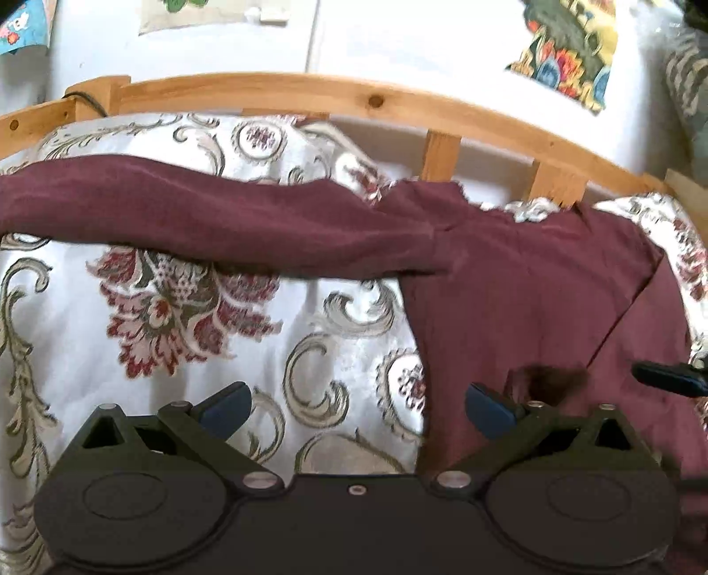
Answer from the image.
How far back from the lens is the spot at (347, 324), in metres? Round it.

0.25 metres

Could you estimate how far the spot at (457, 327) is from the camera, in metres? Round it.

0.26 metres

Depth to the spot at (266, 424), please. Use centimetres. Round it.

18 centimetres

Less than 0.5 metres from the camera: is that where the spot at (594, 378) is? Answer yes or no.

Yes

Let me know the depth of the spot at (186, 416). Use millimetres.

82 millimetres

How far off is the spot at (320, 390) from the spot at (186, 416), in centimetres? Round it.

13 centimetres

